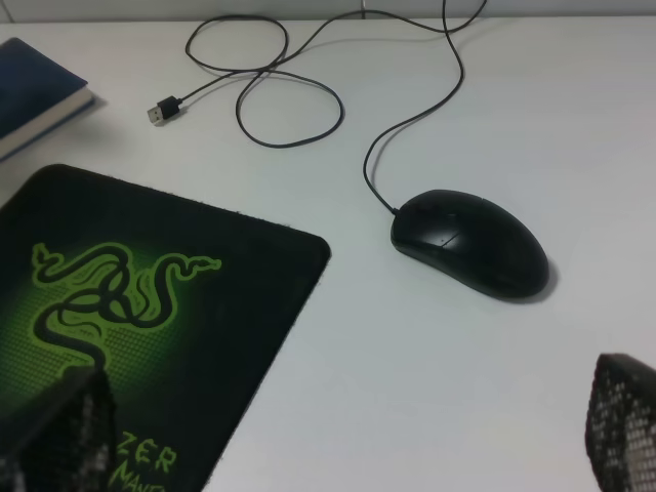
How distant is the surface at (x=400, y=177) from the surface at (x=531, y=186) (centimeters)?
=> 10.1 cm
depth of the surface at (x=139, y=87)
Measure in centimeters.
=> 61.1 cm
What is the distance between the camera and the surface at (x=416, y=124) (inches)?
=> 21.2 in
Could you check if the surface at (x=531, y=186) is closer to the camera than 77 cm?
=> yes
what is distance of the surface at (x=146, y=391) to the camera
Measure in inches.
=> 15.8 in
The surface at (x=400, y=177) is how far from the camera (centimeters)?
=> 50.0 cm
